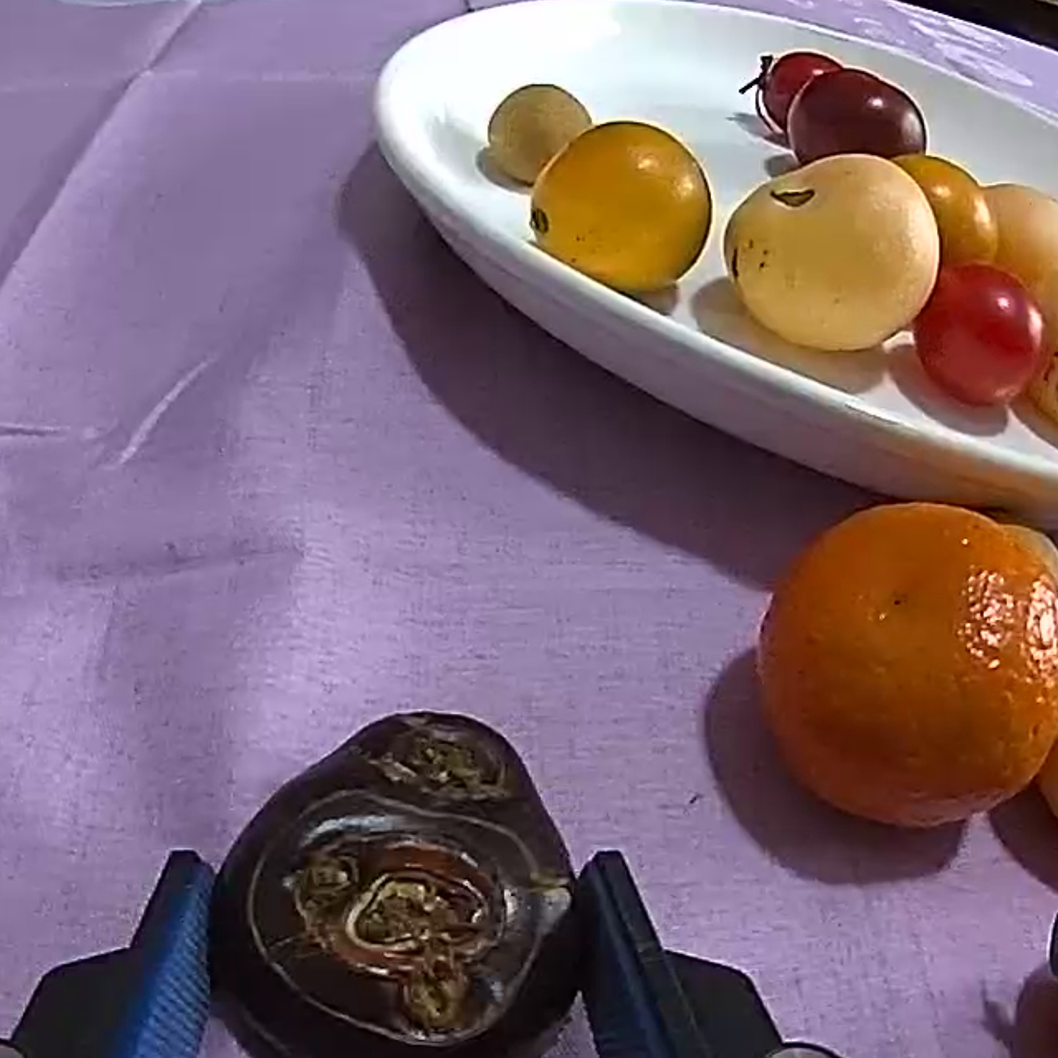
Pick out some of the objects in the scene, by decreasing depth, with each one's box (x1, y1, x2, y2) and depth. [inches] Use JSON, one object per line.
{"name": "red cherry tomato", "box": [746, 50, 846, 132], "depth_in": 10.7}
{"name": "red cherry tomato", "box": [785, 69, 927, 164], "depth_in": 9.4}
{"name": "pale yellow fruit", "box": [486, 84, 592, 187], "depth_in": 9.2}
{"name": "pale yellow fruit", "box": [531, 121, 712, 293], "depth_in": 7.4}
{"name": "red cherry tomato", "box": [913, 263, 1045, 407], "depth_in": 7.1}
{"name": "pale yellow fruit", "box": [724, 154, 941, 352], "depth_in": 7.0}

